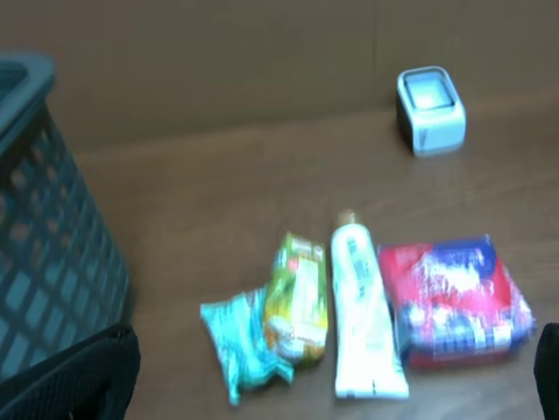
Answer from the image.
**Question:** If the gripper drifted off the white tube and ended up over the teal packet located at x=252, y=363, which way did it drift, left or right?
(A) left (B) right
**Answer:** A

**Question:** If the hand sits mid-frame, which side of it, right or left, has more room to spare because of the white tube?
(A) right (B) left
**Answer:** B

